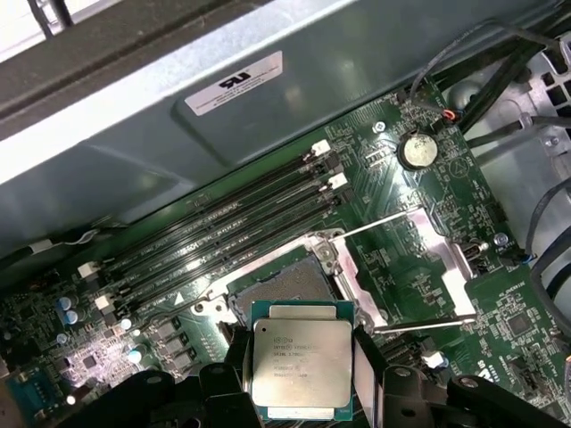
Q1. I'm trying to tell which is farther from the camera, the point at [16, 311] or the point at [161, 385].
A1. The point at [16, 311]

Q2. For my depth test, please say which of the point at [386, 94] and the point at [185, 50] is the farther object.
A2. The point at [386, 94]

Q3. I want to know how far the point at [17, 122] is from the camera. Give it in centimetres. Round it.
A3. Approximately 6 cm

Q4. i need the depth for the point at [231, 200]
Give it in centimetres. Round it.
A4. Approximately 21 cm

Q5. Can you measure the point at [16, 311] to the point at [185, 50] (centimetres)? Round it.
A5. Approximately 23 cm

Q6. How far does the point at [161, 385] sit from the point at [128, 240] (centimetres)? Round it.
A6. Approximately 13 cm

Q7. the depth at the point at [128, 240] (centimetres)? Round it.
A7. Approximately 21 cm

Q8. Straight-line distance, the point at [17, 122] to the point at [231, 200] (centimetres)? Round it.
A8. Approximately 15 cm

